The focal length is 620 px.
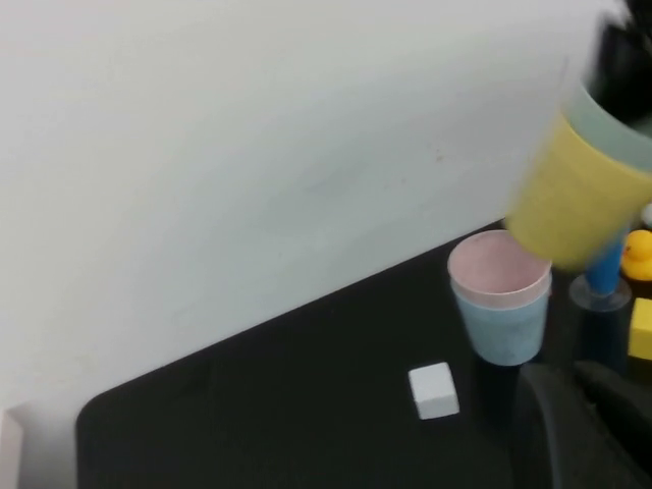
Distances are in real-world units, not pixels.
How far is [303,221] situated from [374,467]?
0.833 ft

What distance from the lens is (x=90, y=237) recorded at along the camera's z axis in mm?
573

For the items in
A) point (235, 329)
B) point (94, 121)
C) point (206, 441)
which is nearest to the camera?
point (94, 121)

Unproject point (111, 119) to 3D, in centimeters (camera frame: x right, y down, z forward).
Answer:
(-18.1, -10.9, 52.0)

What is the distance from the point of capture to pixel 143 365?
677 mm

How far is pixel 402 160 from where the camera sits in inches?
25.40

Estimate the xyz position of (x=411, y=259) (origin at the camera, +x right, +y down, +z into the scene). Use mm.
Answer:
(96, 10, 721)

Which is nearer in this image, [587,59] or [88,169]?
[88,169]

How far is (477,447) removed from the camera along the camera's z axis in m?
0.511

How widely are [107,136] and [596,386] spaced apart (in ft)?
1.629

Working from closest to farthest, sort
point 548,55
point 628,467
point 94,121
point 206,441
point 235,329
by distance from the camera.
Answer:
point 628,467 → point 94,121 → point 206,441 → point 548,55 → point 235,329

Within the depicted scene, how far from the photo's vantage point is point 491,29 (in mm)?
596

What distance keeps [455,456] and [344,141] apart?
0.307 meters

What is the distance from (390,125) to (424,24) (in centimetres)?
9.8

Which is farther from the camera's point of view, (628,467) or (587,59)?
(587,59)

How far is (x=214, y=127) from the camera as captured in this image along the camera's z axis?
555 millimetres

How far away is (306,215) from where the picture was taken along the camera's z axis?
2.105 feet

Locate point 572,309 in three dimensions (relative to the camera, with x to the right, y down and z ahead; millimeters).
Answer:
(236, 57, 604)

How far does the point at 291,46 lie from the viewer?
53.7 centimetres

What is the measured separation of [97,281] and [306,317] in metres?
0.221

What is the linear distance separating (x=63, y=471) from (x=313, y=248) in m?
0.390

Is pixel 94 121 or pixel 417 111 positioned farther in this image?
pixel 417 111

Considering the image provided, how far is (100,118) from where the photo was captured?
0.516 m
